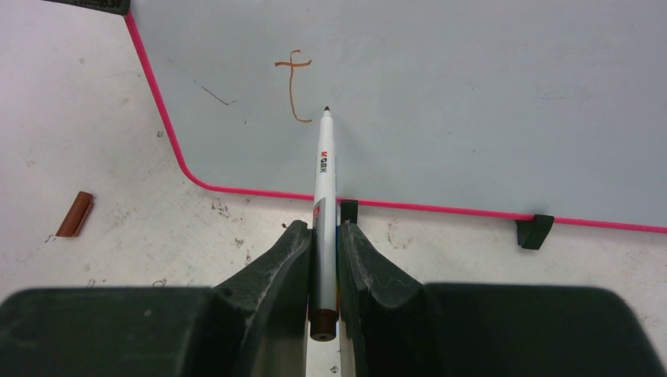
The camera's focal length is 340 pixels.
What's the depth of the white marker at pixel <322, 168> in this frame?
6 inches
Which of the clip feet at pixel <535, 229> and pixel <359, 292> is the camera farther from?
the clip feet at pixel <535, 229>
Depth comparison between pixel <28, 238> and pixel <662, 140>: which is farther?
pixel <28, 238>
